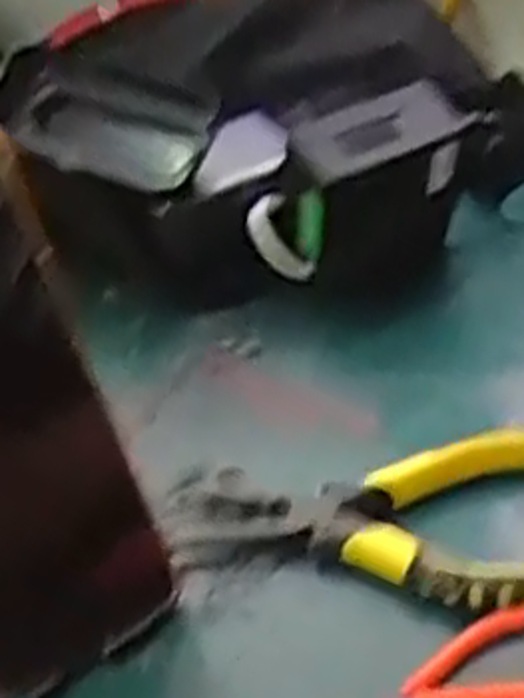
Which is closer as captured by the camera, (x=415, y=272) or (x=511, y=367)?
(x=511, y=367)

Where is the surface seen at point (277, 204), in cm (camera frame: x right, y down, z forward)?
(0.8, -6.5, 60.8)

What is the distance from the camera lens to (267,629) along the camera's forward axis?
44.3cm

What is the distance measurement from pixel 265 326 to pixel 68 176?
10.6 cm

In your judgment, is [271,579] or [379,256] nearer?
[271,579]

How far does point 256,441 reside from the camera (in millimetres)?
549

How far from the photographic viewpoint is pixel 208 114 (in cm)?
58.7

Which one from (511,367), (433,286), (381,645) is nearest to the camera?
(381,645)

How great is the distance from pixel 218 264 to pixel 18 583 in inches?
7.01

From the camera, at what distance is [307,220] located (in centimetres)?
56.4

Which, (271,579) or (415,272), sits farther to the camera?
(415,272)

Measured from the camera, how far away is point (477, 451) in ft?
1.561

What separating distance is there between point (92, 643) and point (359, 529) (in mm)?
197

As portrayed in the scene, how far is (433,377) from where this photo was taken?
552mm

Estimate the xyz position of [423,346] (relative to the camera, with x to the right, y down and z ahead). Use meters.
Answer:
(0.071, -0.001, 0.570)

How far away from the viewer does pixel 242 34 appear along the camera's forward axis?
0.644 m

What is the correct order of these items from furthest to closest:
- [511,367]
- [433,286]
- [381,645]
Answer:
[433,286] → [511,367] → [381,645]

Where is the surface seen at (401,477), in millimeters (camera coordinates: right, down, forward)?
(51, 47, 475)

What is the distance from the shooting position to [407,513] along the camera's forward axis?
1.561ft

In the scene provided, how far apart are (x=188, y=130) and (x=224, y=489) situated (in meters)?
0.176

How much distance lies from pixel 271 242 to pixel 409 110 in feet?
0.272

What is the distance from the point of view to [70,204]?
59.2 cm

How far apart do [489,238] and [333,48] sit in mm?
122
